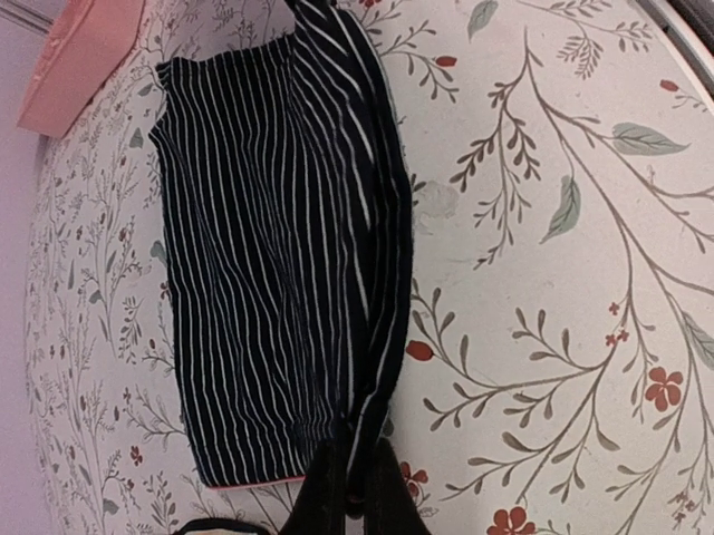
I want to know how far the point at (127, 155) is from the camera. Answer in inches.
11.6in from the camera.
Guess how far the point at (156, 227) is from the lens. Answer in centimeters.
Close to 24.6cm.
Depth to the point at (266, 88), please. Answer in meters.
The depth is 0.210m.
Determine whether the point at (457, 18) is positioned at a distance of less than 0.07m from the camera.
No.
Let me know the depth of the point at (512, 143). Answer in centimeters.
I'd estimate 14.1cm.
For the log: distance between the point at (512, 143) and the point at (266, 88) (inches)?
Close to 5.8in.
